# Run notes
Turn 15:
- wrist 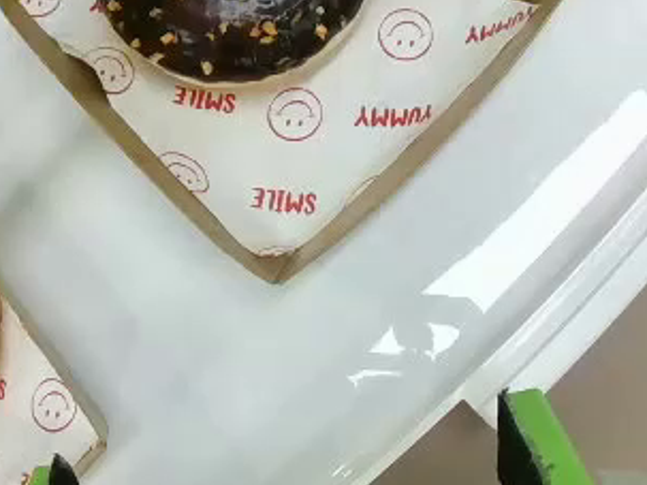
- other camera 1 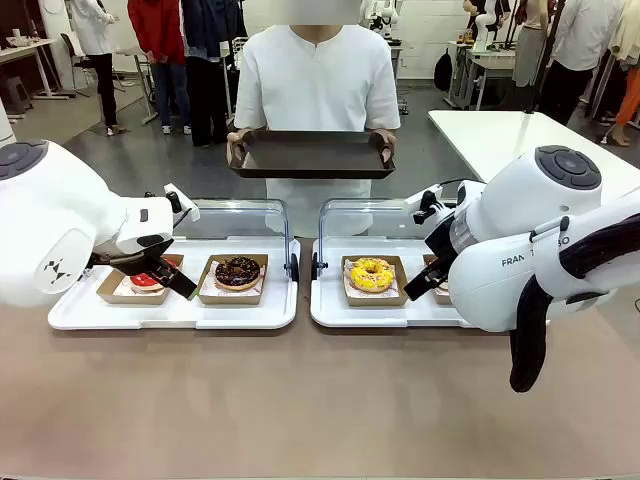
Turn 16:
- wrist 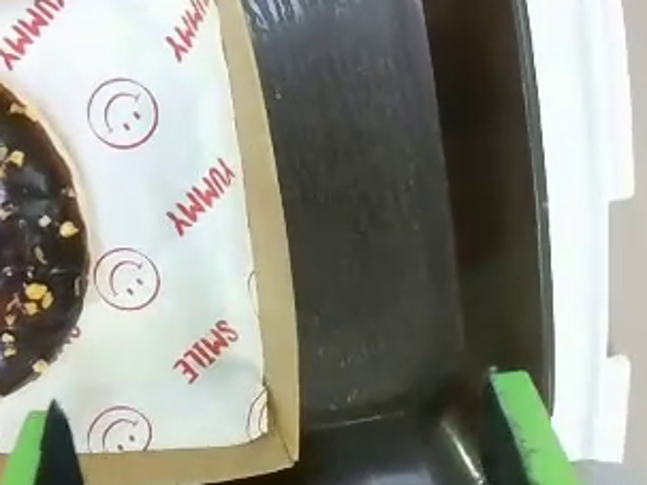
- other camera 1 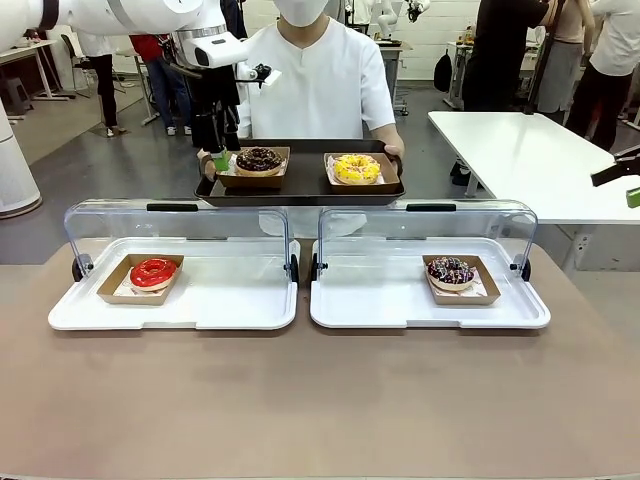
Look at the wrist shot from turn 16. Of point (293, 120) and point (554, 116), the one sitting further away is point (554, 116).
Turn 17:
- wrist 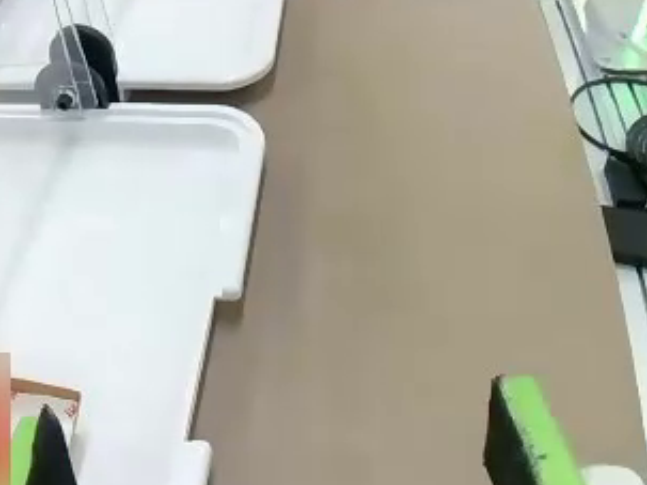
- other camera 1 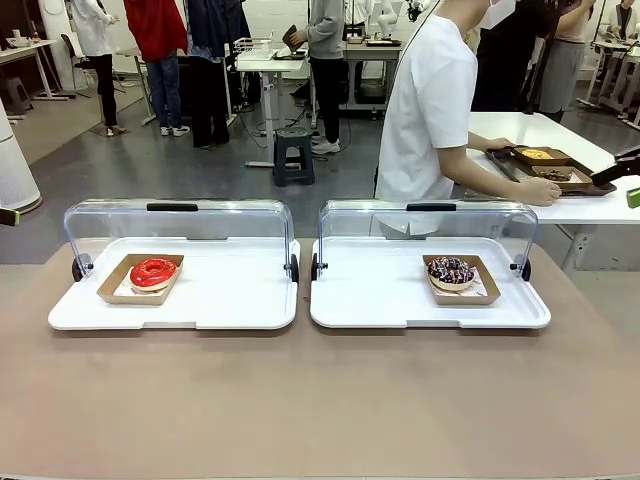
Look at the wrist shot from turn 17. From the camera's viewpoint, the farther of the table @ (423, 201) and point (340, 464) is the table @ (423, 201).
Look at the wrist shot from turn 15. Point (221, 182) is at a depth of 24.4 cm.
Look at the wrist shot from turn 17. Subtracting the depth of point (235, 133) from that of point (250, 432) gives -13.6 cm.
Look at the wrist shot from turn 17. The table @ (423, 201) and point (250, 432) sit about 21.5 cm from each other.
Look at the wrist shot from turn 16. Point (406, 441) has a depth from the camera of 24.5 cm.
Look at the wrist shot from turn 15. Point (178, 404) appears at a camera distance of 24.3 cm.
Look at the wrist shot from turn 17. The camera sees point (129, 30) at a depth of 68.9 cm.
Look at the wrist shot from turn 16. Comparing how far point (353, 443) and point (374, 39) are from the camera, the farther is point (353, 443).
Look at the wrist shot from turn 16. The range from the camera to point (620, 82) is 37.8 cm.
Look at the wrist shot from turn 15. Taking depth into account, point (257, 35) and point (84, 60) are 6.1 cm apart.
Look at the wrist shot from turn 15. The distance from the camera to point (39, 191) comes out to 25.1 cm.
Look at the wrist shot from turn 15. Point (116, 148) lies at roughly 25.0 cm from the camera.
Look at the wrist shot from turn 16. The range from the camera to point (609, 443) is 46.0 cm.
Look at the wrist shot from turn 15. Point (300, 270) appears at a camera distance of 23.1 cm.
